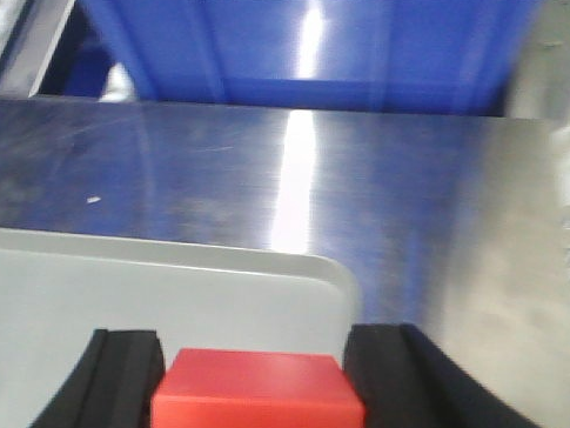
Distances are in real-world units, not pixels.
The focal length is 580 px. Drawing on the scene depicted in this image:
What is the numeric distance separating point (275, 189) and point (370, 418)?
1.167 ft

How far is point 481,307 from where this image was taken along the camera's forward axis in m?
0.378

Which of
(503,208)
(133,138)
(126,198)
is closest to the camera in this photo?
(503,208)

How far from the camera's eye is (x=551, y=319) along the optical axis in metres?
0.371

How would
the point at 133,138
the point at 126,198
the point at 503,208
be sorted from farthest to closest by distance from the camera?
the point at 133,138 → the point at 126,198 → the point at 503,208

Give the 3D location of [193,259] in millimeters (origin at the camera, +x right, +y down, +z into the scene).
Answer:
(-64, 32, 407)

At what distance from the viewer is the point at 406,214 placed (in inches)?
16.62

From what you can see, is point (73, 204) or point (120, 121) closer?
point (73, 204)

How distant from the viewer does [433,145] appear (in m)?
0.457

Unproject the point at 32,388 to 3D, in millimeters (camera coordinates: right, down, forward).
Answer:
(-162, 112, 369)

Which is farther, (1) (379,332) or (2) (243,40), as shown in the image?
(2) (243,40)

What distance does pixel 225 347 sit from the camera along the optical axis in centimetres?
37.3

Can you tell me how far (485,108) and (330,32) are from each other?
0.147m

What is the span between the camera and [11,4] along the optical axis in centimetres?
59.6

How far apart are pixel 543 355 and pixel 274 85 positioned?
28.0 cm

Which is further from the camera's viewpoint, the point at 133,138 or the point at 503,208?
the point at 133,138

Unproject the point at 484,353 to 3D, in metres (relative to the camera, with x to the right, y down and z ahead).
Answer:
(0.119, 0.083, 0.361)

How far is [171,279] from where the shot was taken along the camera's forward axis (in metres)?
0.404

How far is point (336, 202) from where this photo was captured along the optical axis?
1.419ft

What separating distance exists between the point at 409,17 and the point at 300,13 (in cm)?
7.5

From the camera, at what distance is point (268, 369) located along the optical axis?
0.107 meters

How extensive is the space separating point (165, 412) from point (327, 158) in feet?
1.247

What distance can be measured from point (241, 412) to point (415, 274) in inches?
12.52
